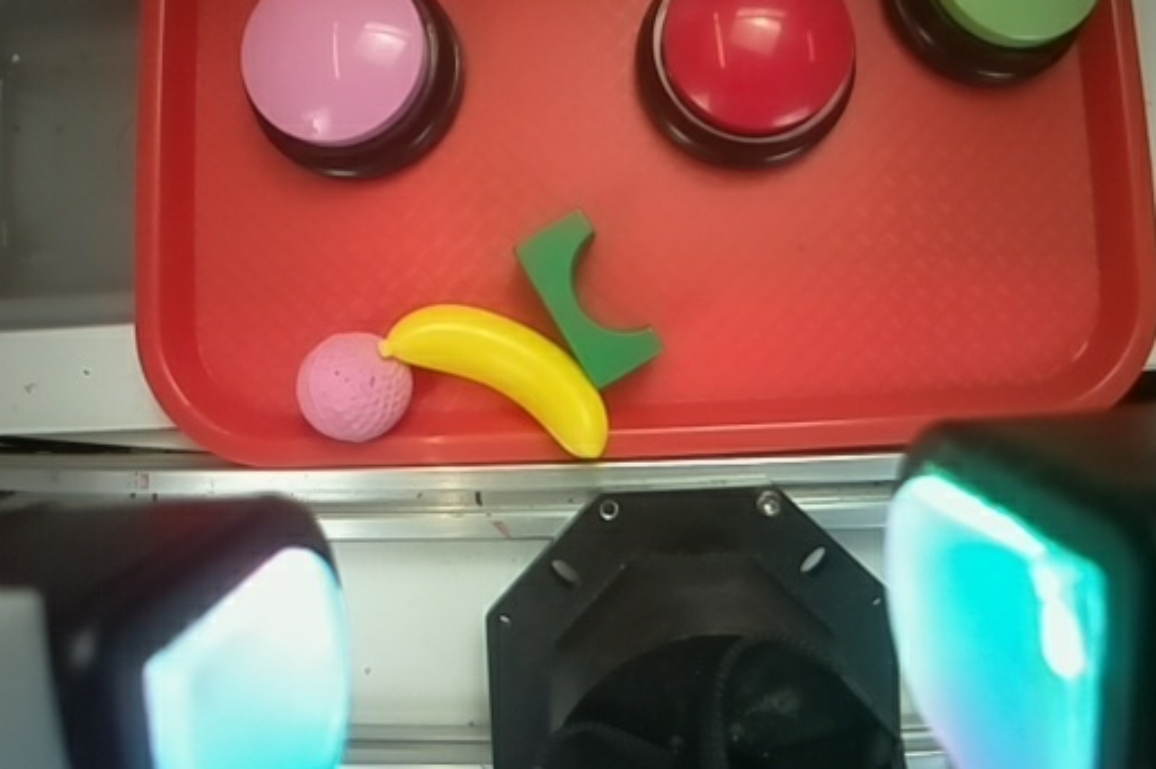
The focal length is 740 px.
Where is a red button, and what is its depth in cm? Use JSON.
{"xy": [750, 43], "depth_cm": 27.4}
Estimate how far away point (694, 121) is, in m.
0.288
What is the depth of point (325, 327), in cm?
30.5
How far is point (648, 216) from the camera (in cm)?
30.7
